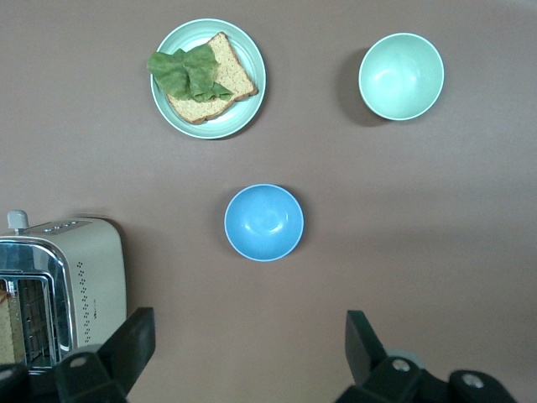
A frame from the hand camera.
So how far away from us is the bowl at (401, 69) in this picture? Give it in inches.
21.9 in

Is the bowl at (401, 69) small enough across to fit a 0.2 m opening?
yes

